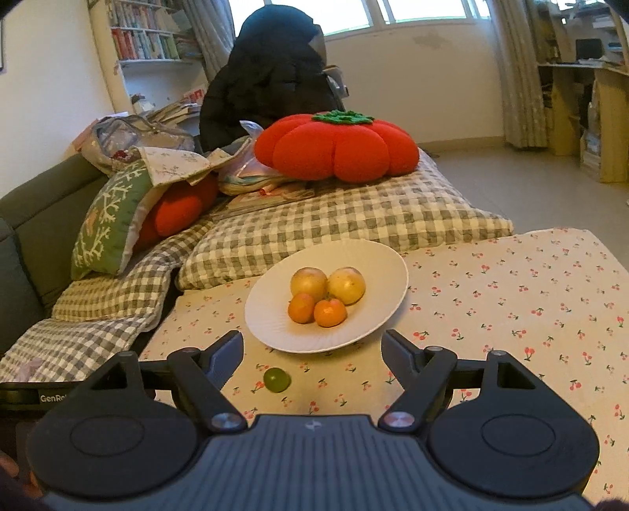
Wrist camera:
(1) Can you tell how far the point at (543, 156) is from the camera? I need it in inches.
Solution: about 61.6 in
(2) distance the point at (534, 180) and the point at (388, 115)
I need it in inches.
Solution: about 49.0 in
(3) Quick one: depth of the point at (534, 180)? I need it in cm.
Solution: about 132.1 cm
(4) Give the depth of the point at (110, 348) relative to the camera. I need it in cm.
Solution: about 38.6 cm
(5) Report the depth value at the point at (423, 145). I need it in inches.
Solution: about 83.3 in
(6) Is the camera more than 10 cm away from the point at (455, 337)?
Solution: yep
